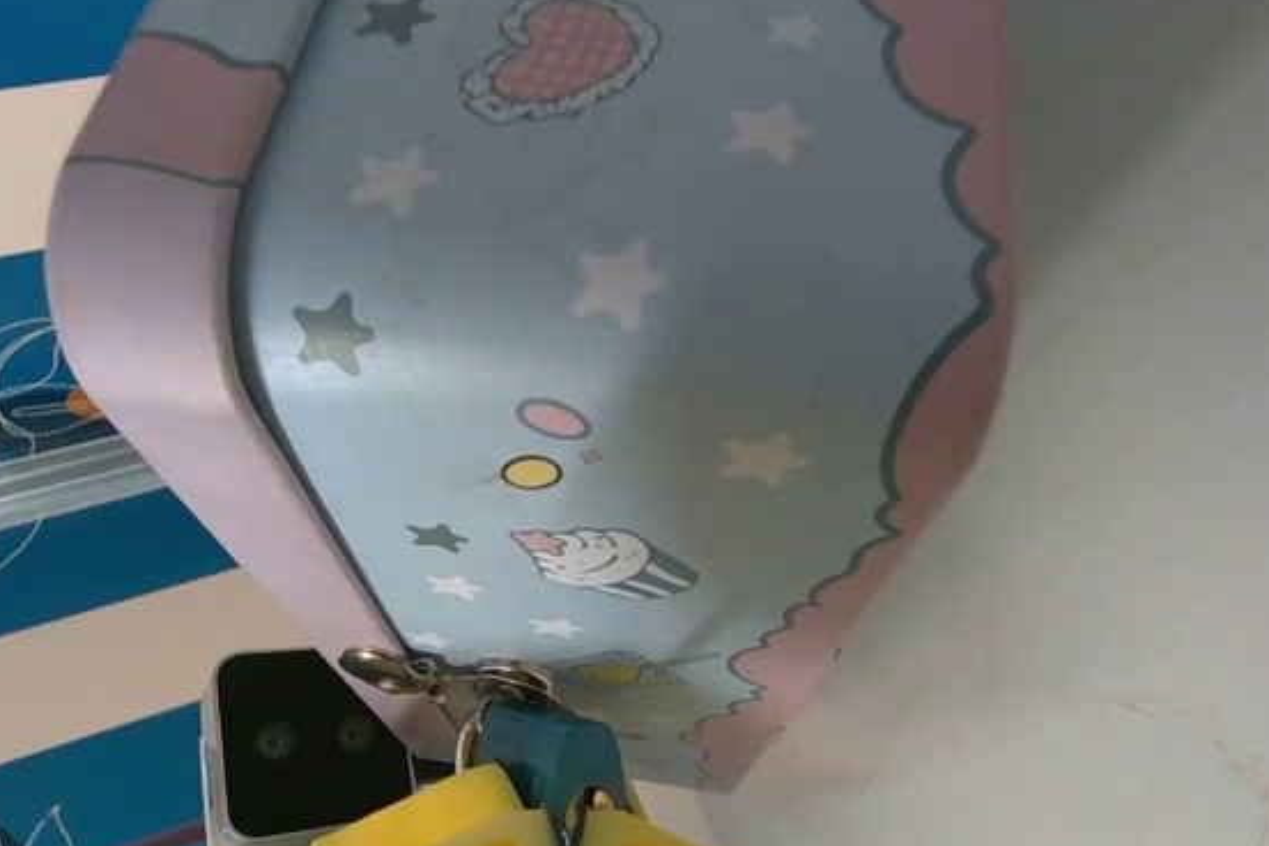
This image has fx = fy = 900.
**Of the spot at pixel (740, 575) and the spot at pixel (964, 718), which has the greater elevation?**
The spot at pixel (740, 575) is higher.

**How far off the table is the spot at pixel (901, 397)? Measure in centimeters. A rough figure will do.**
It's 9 cm up.

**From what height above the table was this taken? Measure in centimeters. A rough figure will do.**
It's 13 cm up.

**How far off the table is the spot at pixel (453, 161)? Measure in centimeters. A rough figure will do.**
Its height is 12 cm.

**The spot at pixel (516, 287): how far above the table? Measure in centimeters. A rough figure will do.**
It's 12 cm up.

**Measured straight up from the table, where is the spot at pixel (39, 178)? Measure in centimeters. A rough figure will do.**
It's 23 cm up.

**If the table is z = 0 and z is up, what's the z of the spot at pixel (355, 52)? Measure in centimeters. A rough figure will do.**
Its height is 12 cm.

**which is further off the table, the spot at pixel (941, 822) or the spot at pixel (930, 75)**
The spot at pixel (930, 75) is higher.

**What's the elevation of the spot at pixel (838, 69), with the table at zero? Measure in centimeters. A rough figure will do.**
Its height is 9 cm.

